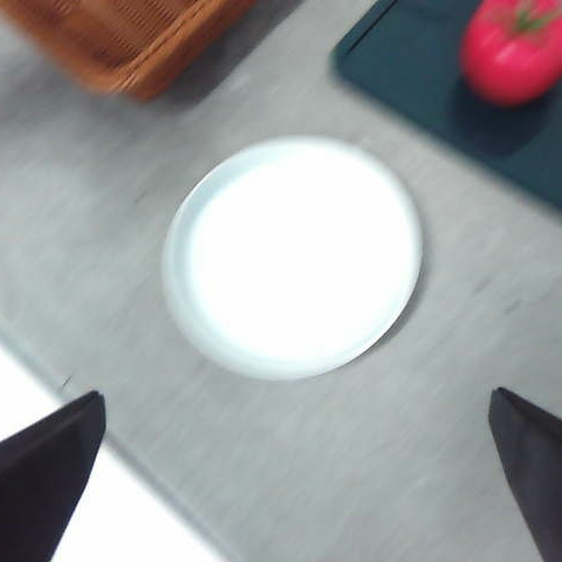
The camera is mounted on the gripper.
Turning the picture 90 degrees anticlockwise into portrait, which half would hold the tomato at (522, 43), the top or bottom? top
Is the tomato at (522, 43)'s pixel x-coordinate greater than half the image width? yes
